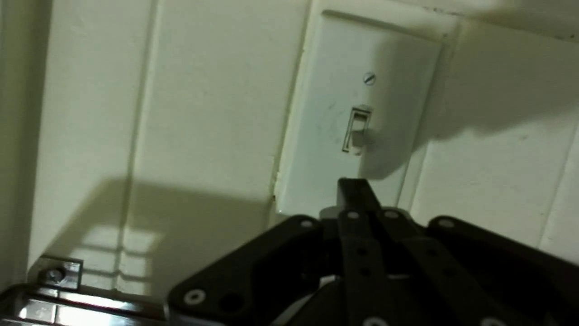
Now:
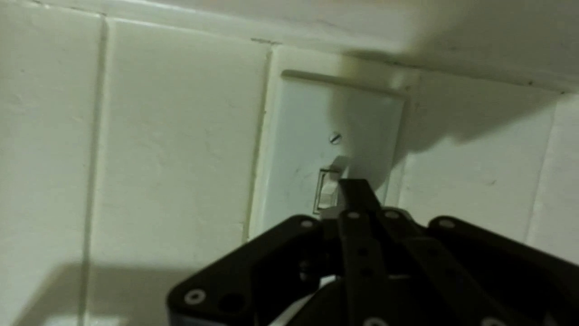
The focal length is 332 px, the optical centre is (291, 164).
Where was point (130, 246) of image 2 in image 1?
[169, 167]
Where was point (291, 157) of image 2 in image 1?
[325, 94]
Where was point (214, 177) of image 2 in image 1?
[250, 109]
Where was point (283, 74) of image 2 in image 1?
[323, 12]
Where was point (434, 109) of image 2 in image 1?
[469, 59]
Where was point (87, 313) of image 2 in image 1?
[128, 226]
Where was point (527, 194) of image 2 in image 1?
[557, 153]
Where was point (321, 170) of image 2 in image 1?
[353, 109]
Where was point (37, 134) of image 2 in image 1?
[95, 55]
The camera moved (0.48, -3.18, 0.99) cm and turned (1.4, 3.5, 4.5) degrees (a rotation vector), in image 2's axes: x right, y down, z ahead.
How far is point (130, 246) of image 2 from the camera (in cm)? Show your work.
Match in image 1: (169, 167)
Lens distortion: small
Without the rotation = (169, 167) rotated by (-1.4, -3.5, -4.5) degrees = (146, 186)
Parallax in y = 186 - 246 = -60 px
Pixels from centre = 186 - 164 = 22 px
Depth = (focal length · move down - pixels from centre · move ahead) / parallax = (332 · (-3.18) - 22 · 0.99) / (-60) = (-1055.76 - 21.78) / (-60) = -1077.54 / (-60) = 18.0 cm
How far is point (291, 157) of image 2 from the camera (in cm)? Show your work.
Match in image 1: (325, 94)
Lens distortion: small
Without the rotation = (325, 94) rotated by (-1.4, -3.5, -4.5) degrees = (299, 101)
Parallax in y = 101 - 157 = -56 px
Pixels from centre = 101 - 164 = -63 px
Depth = (focal length · move down - pixels from centre · move ahead) / parallax = (332 · (-3.18) - (-63) · 0.99) / (-56) = (-1055.76 - (-62.37)) / (-56) = -993.39 / (-56) = 17.7 cm
